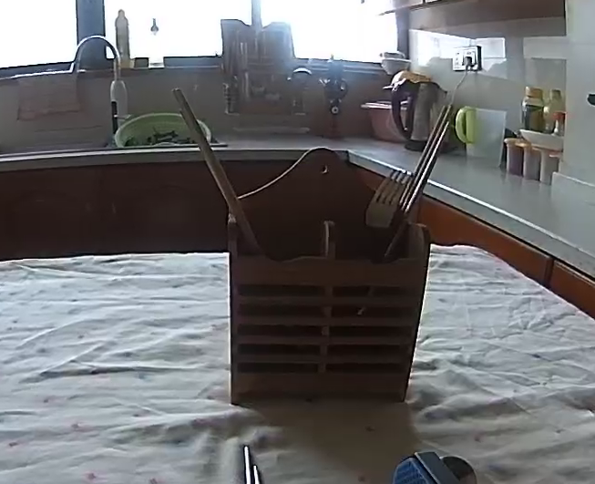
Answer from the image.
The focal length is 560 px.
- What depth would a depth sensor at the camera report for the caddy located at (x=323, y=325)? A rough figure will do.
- 0.41 m
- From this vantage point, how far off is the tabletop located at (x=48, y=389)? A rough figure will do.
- 0.40 m
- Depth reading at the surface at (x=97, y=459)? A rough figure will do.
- 0.33 m
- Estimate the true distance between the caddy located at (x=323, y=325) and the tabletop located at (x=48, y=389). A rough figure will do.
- 0.22 m
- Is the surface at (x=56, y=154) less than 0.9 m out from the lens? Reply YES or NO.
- NO
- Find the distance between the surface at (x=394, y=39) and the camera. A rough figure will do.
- 2.34 m
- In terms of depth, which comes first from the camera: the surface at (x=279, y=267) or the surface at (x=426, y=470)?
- the surface at (x=426, y=470)
